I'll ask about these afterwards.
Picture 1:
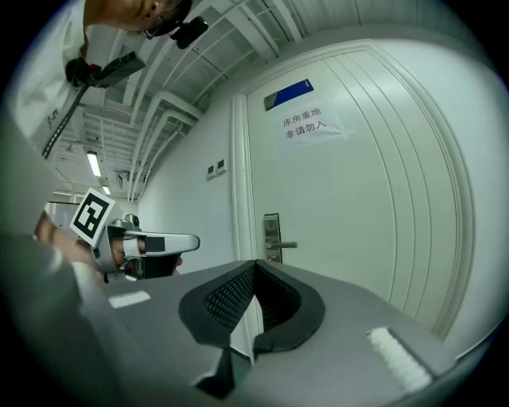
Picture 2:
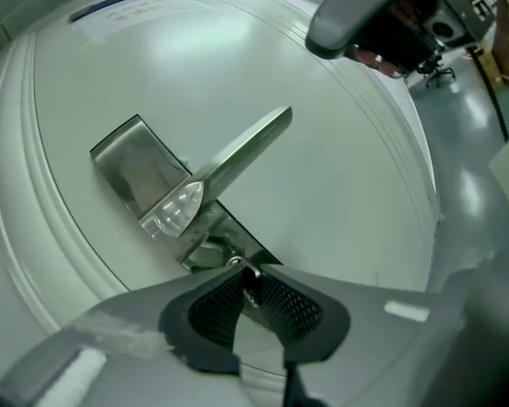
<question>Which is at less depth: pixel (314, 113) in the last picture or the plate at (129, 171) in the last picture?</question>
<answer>The plate at (129, 171) in the last picture.</answer>
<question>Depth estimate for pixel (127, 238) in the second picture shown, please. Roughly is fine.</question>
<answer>About 10 centimeters.</answer>
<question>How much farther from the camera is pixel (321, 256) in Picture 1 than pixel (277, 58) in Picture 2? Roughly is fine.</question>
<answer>20 centimeters.</answer>
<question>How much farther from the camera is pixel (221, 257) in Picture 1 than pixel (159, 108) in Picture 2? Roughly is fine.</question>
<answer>57 centimeters.</answer>
